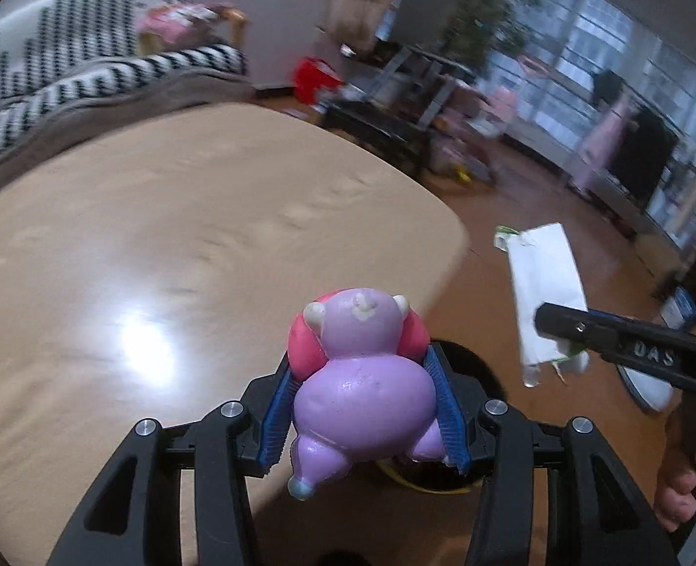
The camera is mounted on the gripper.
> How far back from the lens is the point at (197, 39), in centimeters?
74.5 centimeters
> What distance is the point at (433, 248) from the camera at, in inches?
11.7 inches
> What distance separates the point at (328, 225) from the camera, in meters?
0.284 meters
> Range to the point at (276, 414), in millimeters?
80 millimeters
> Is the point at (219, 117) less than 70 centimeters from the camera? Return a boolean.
True
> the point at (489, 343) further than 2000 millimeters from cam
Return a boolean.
False
